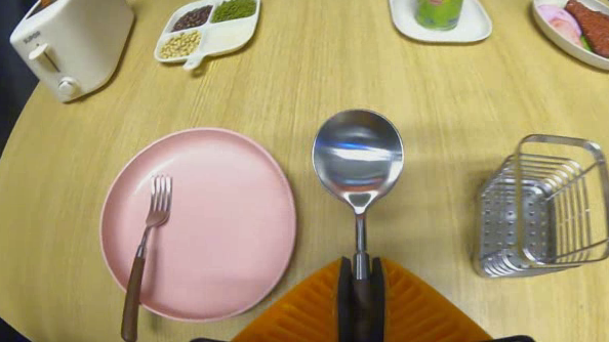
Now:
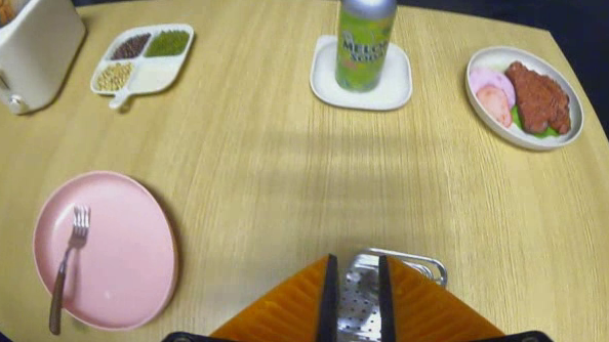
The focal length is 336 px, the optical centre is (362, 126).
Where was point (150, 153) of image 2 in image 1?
[238, 107]
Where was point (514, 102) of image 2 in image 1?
[580, 32]
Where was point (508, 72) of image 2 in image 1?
[567, 8]
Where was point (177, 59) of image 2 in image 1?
[250, 20]
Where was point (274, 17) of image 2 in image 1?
out of view
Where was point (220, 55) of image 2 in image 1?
[292, 15]
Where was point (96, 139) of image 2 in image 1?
[170, 106]
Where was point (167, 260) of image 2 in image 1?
[286, 216]
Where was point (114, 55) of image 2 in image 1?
[175, 27]
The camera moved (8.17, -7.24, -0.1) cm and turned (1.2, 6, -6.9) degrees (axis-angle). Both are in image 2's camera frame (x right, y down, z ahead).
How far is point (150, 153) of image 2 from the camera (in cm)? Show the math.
Match in image 1: (238, 107)
Lens distortion: too large to triangulate
Depth by eye: about 34.6 cm
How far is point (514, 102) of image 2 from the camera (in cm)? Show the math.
Match in image 1: (580, 32)
Lens distortion: too large to triangulate
Depth by eye: about 43.4 cm
